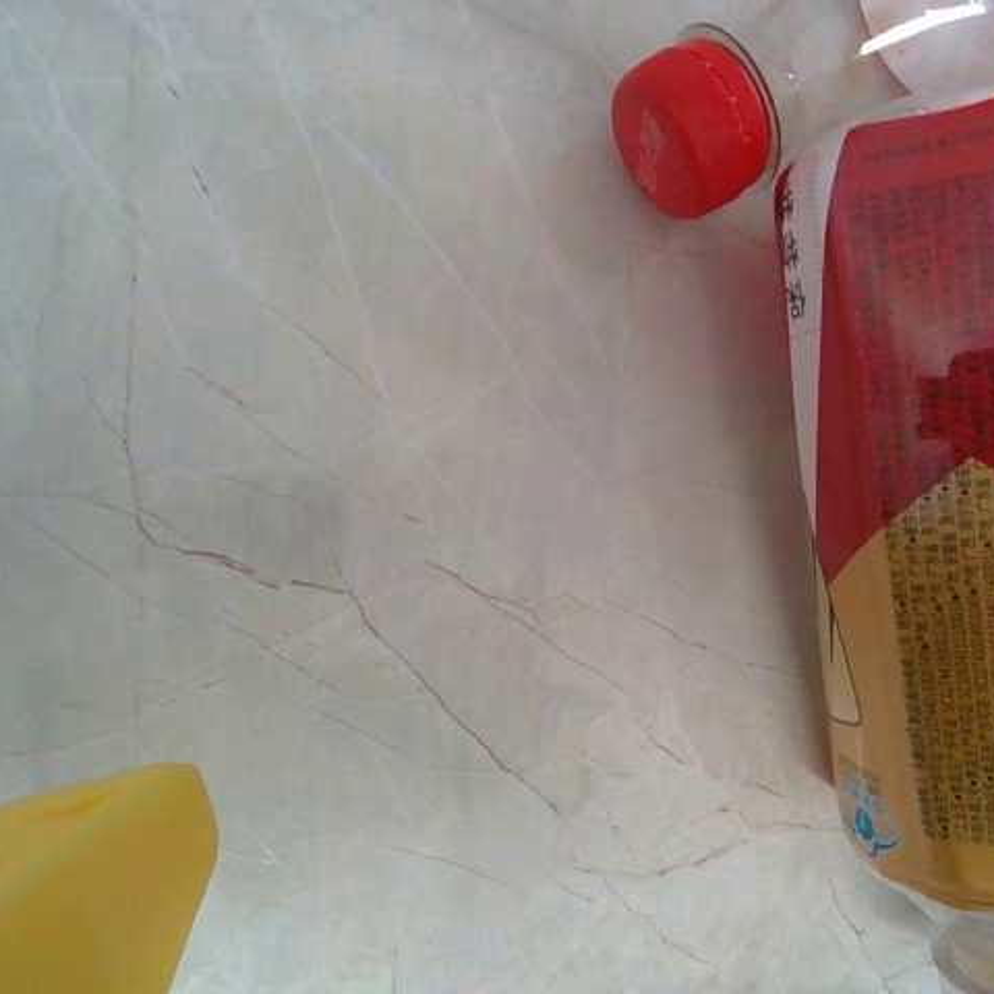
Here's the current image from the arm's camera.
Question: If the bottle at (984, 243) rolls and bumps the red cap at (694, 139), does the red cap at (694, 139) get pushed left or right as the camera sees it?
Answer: left

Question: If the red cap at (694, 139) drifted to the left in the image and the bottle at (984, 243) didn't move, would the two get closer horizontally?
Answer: no

